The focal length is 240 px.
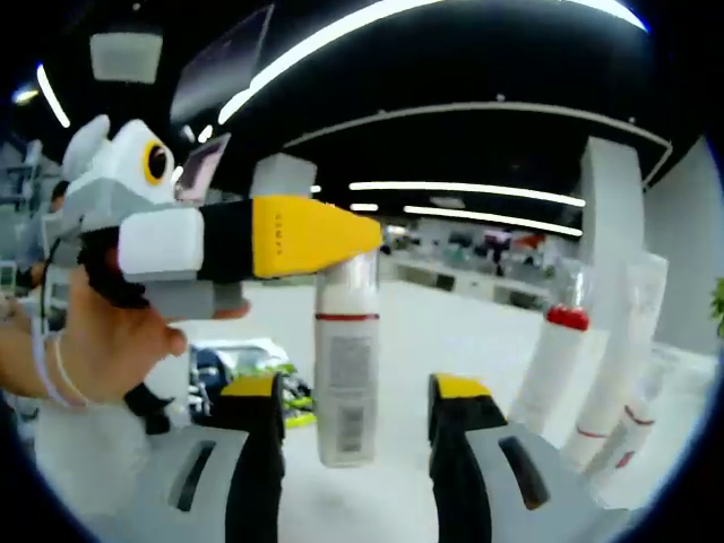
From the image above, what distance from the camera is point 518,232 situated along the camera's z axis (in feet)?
13.89

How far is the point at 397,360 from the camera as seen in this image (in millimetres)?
315

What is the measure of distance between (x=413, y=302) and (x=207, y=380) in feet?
1.98

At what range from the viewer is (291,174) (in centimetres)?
444.6

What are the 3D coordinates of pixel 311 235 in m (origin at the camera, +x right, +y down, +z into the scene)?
(-0.016, -0.012, 0.079)

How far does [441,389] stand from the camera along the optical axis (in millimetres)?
87

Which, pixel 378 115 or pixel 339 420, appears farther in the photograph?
pixel 378 115

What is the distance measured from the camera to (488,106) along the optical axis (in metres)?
1.86

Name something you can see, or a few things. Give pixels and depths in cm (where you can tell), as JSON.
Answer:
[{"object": "white table", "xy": [430, 328], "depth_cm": 47.1}, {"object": "red collar", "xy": [568, 318]}, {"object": "taller white tube", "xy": [617, 373]}, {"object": "bottle", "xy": [346, 373], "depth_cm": 9.2}]

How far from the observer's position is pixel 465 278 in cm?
215.9

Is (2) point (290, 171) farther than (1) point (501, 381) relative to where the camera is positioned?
Yes

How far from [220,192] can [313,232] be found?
533.2 cm

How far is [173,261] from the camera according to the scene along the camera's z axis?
64 millimetres

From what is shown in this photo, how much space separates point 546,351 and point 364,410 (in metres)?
0.14

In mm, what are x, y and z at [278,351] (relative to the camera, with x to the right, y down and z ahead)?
(-103, 104, 287)

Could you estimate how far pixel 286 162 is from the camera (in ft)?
14.26

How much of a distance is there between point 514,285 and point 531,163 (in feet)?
7.43

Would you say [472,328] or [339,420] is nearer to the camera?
[339,420]
